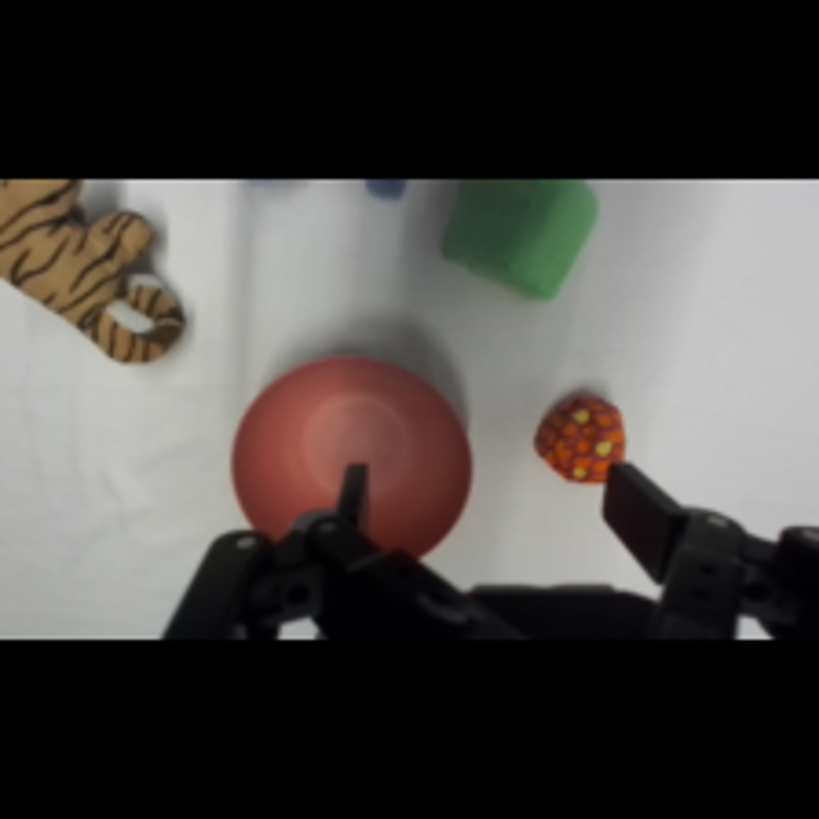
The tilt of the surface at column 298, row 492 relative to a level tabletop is 55 deg.
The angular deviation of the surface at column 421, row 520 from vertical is 27 deg.
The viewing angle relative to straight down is 15 deg.
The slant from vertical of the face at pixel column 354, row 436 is 88 deg.
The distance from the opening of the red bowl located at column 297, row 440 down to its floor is 5.4 centimeters.
